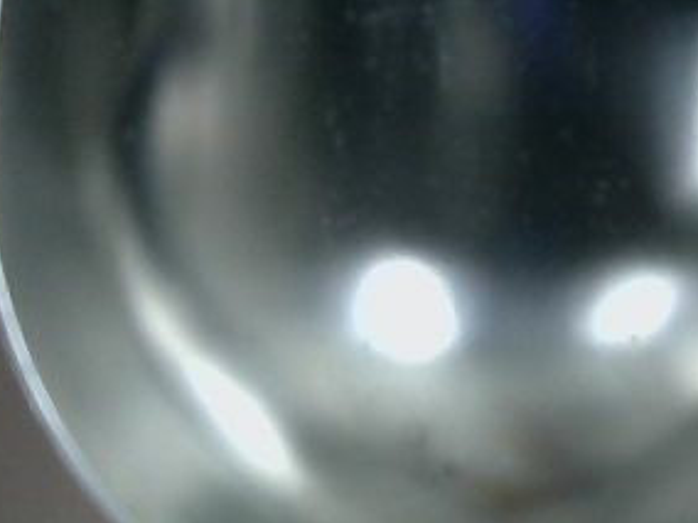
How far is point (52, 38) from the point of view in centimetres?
14.3

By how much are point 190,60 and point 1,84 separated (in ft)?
0.08

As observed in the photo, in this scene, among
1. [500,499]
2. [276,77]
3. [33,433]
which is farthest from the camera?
[33,433]

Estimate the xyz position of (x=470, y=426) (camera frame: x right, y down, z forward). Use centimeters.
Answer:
(1.4, 2.0, 13.5)

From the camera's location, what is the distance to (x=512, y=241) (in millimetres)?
145

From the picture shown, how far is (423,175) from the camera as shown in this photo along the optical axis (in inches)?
5.78

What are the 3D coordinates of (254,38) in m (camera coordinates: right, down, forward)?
(-0.012, -0.029, 0.150)

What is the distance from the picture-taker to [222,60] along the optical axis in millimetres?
149

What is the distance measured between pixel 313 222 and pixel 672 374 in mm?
49

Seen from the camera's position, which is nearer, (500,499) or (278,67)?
(500,499)

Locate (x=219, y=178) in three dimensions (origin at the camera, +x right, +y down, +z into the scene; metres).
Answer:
(-0.017, -0.011, 0.147)

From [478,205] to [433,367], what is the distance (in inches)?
0.88

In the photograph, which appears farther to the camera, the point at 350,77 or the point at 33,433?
the point at 33,433

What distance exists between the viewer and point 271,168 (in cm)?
14.7

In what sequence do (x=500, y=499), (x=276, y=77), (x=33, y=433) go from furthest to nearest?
(x=33, y=433), (x=276, y=77), (x=500, y=499)

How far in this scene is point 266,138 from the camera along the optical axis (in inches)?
5.83

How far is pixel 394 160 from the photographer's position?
147 mm

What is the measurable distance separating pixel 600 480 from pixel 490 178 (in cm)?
4.1

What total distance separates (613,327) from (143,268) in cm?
5.9

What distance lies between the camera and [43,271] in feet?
0.45

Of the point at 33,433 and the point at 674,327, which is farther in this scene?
the point at 33,433

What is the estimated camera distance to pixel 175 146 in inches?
5.77
